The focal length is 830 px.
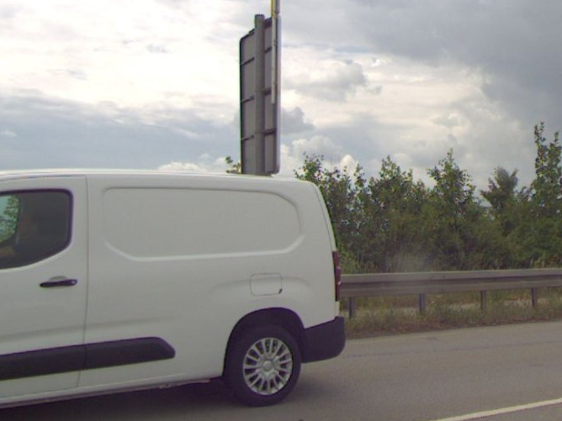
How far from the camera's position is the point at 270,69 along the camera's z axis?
15.2 metres

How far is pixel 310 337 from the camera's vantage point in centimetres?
693

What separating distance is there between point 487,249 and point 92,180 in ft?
49.7

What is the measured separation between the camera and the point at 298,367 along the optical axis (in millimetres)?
6859

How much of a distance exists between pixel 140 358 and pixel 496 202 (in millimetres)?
17537

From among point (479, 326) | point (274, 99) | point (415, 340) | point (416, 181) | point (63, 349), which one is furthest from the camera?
point (416, 181)

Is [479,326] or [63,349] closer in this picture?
[63,349]

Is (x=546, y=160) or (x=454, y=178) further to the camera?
(x=546, y=160)

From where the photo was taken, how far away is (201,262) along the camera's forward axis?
6.49 metres

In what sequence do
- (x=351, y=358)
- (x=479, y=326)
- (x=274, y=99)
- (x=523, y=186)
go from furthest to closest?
(x=523, y=186) > (x=274, y=99) > (x=479, y=326) > (x=351, y=358)

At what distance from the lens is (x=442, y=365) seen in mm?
8460

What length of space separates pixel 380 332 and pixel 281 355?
984mm

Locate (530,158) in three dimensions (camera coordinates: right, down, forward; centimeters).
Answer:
(724, -148, 2334)

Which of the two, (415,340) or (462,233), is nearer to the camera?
(415,340)

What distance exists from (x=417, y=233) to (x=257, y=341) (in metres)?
12.6

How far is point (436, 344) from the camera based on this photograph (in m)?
9.70

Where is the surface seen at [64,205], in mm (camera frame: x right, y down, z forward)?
(-1498, -36, 6127)

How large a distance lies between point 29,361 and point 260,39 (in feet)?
34.6

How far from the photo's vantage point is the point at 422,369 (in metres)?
8.16

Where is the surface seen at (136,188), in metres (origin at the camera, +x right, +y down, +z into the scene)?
(-1.05, -0.16, 6.38)

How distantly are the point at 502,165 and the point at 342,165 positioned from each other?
193 inches

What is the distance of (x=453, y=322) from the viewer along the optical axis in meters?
11.7

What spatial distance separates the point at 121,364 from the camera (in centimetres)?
614
